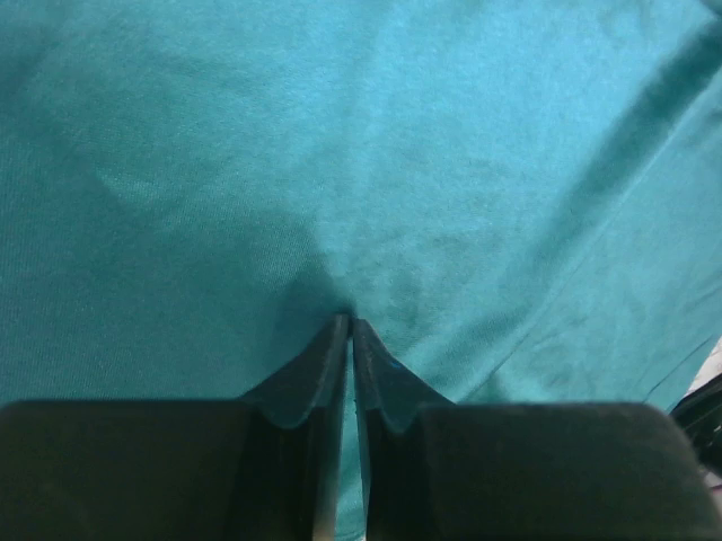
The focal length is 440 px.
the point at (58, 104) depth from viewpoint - 9.6 cm
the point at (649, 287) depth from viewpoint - 22.8 cm
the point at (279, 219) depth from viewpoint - 12.8 cm
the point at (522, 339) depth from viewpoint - 19.8 cm
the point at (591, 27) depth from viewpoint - 14.7 cm
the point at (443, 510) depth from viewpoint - 3.5 cm
